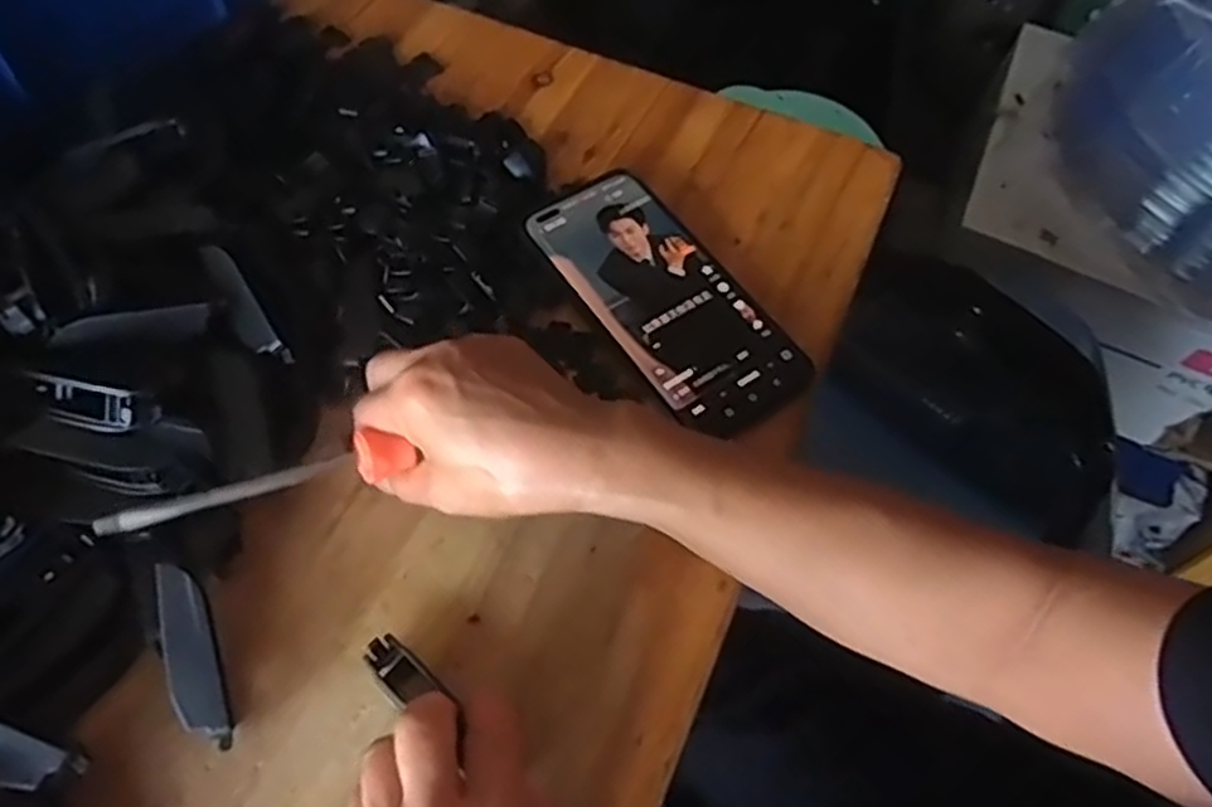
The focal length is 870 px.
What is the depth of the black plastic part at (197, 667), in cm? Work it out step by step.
Opposite edges: (172, 562), (206, 738)
True span across the line of sight ≈ 7.0 cm
Apparent span = sqrt((206 - 172)^2 + (738 - 562)^2) = 179 px
Depth = focal length * true span / apparent span = 870 * 7.0 / 179 = 34.0 cm
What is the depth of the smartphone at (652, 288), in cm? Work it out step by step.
Opposite edges: (563, 198), (771, 417)
True span across the line of sight ≈ 15.7 cm
Apparent span = sqrt((771 - 563)^2 + (417 - 198)^2) = 302 px
Depth = focal length * true span / apparent span = 870 * 15.7 / 302 = 45.2 cm
